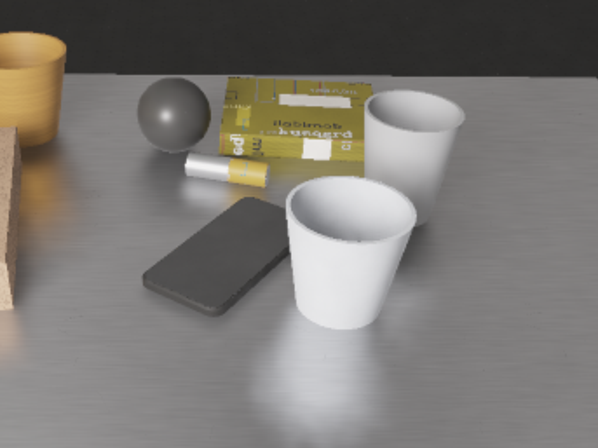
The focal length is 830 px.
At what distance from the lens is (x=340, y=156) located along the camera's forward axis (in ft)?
2.49

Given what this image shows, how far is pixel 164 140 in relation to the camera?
2.369 ft

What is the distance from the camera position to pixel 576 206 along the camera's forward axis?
72.4 cm

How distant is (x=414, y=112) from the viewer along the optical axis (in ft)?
2.25

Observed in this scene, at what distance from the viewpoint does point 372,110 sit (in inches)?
26.26

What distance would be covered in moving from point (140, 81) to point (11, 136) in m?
0.23

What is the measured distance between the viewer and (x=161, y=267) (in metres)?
0.59

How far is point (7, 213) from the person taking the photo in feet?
1.90

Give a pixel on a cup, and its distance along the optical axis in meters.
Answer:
(346,269), 0.525 meters

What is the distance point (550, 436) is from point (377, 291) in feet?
0.44

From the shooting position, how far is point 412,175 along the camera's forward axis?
2.107 ft

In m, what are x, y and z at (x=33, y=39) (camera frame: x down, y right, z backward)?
(-0.173, -0.247, -0.762)

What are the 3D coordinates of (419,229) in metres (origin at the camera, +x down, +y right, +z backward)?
(0.004, 0.095, -0.676)
